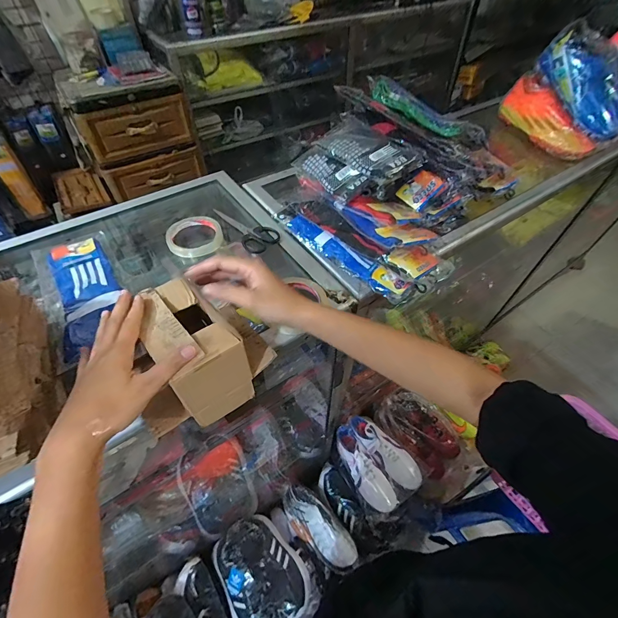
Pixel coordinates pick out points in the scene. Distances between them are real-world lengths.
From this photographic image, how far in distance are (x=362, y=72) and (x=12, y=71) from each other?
5.623 ft

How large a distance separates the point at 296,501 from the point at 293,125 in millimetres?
1855

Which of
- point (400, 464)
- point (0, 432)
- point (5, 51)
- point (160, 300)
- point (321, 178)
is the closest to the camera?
point (0, 432)

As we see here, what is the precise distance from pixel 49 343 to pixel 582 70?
3.666 ft

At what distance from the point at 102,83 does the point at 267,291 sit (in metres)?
1.460

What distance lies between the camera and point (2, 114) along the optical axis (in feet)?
4.477

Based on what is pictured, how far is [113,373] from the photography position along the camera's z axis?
11.66 inches

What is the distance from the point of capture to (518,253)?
127.6cm

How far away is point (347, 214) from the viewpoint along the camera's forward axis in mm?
566

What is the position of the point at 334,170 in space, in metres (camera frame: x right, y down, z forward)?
(0.045, -0.247, 0.596)

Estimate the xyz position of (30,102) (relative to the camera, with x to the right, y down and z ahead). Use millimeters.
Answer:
(-1216, -905, 1461)

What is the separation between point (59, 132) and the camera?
4.928ft

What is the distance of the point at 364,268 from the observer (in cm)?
53.3

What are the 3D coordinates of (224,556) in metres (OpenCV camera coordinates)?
(-0.228, 0.669, 0.901)

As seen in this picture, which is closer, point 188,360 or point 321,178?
point 188,360

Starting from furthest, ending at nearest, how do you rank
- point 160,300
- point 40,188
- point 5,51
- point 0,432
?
point 40,188
point 5,51
point 160,300
point 0,432

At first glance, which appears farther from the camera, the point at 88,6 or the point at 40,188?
the point at 40,188

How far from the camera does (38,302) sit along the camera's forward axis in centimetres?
47.1

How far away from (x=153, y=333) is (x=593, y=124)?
3.230 ft

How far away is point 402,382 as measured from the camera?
376mm

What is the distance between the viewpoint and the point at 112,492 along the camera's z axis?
1.505 ft

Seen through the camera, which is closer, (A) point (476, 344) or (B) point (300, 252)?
(B) point (300, 252)

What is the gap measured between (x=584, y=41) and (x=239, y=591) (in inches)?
60.01
